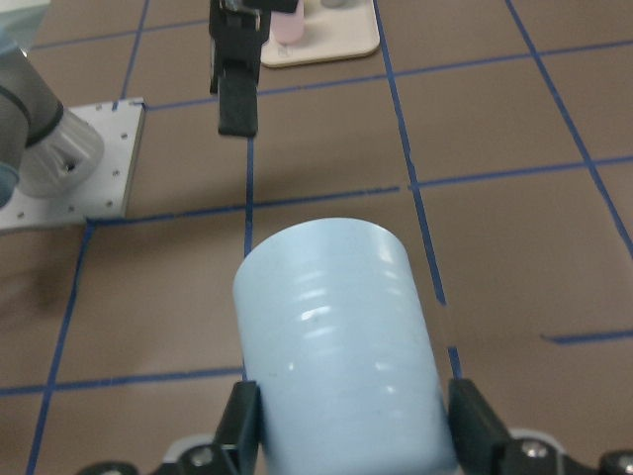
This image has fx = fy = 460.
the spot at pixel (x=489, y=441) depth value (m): 0.116
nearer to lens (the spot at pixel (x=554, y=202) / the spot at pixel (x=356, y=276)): spot at pixel (x=356, y=276)
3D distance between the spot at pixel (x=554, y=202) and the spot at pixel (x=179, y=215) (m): 0.517
